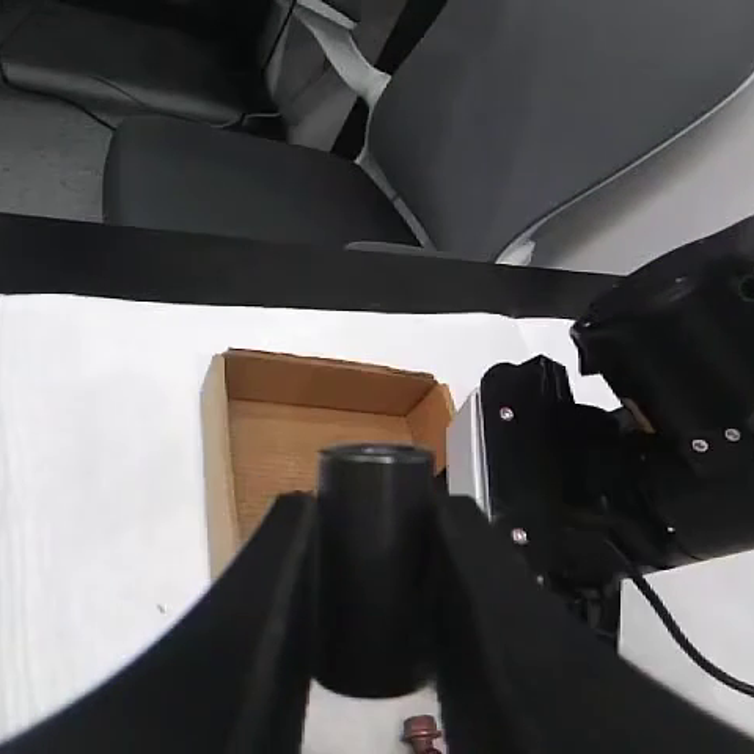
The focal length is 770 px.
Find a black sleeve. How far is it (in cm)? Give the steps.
Pixel: (376, 520)
Opposite edges: (377, 443), (377, 698)
Size in the image = 698 - 443 = 255 px
Actual size: about 3.5 cm
Depth = focal length * actual size / size in the image = 770 * 3.5 / 255 = 10.6 cm
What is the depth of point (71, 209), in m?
1.601
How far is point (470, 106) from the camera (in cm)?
109.3
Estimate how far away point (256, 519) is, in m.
0.430
